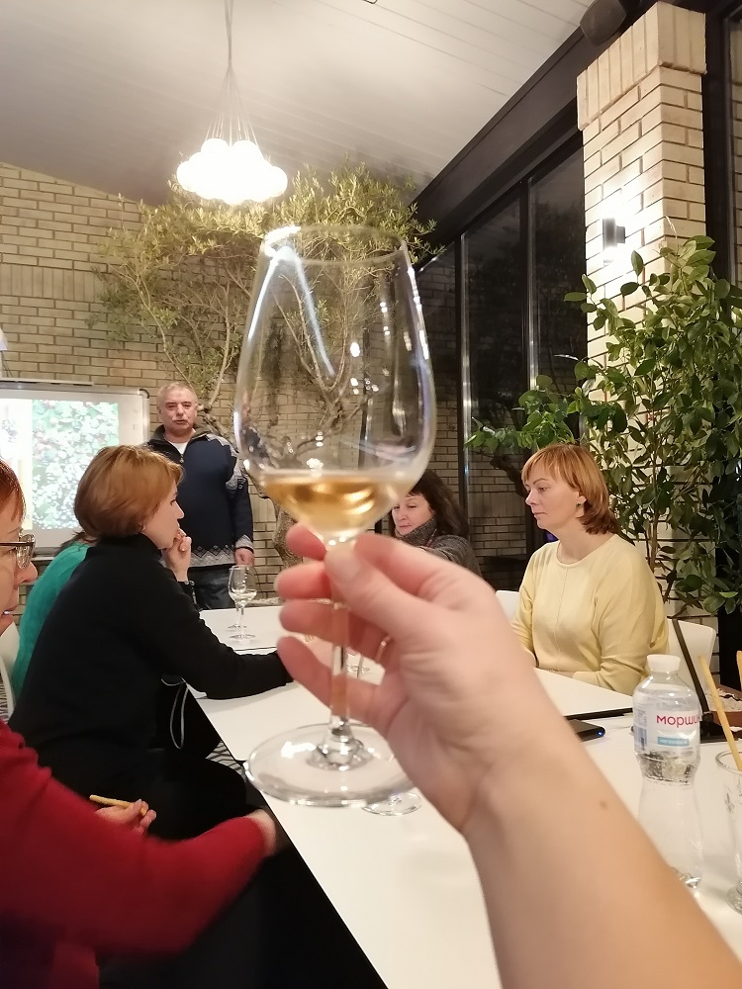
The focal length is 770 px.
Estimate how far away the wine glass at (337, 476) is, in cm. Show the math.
Opposite edges: (334, 226), (334, 806)
Physical span ≈ 24.0 cm
Span in pixels = 806 - 226 = 580 px
Distance = focal length × physical span / span in pixels = 770 × 24.0 / 580 = 31.9 cm
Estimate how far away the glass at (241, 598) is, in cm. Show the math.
Opposite edges: (242, 565), (242, 641)
Physical span ≈ 23.2 cm
Span in pixels = 641 - 565 = 76 px
Distance = focal length × physical span / span in pixels = 770 × 23.2 / 76 = 235.1 cm
